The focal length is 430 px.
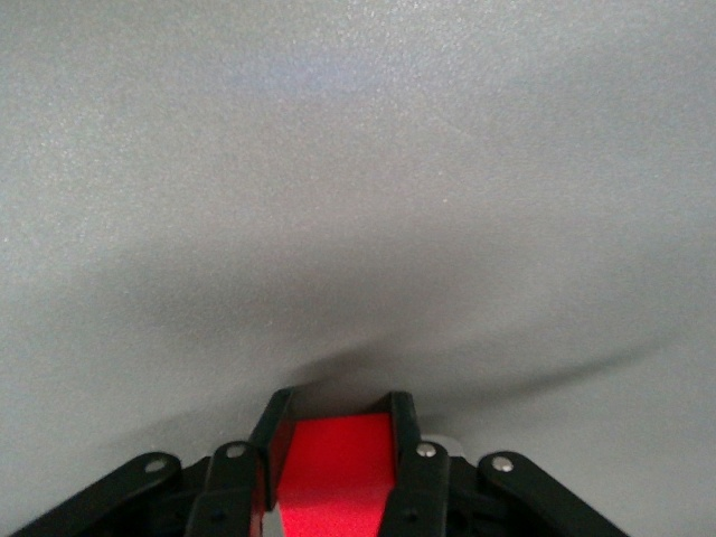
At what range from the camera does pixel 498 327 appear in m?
0.146

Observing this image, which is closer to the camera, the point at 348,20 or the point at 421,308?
the point at 348,20

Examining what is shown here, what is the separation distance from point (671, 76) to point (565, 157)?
0.123ft

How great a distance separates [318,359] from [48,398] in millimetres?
97

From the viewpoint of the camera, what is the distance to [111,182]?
0.133 m

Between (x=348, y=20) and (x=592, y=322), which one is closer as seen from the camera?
(x=348, y=20)

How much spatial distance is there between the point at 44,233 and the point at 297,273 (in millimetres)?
82

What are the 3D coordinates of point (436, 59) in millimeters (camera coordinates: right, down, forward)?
(22, -61, 126)

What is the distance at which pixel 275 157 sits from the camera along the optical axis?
132mm

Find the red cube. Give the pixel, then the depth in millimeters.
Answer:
(336,469), 125 millimeters

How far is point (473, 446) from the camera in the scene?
0.158 metres

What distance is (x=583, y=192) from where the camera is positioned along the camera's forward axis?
0.445 feet

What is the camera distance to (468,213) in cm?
13.7

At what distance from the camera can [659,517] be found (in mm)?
166

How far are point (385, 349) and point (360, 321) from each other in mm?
13

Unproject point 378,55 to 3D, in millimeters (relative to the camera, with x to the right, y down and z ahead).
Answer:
(5, -62, 125)

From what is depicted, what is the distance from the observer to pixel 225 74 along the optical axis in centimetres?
12.6
